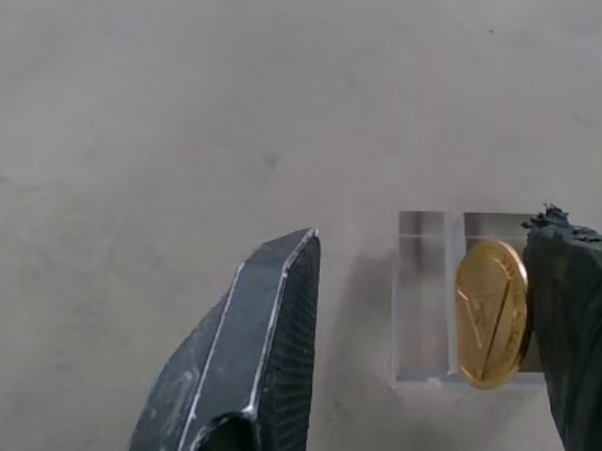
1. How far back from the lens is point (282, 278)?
7.7cm
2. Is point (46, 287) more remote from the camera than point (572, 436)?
yes
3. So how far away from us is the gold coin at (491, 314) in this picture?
9.4cm
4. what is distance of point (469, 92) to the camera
14.7cm
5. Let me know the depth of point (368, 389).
11.3cm
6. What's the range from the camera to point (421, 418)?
10.9cm
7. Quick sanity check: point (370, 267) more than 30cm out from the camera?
no
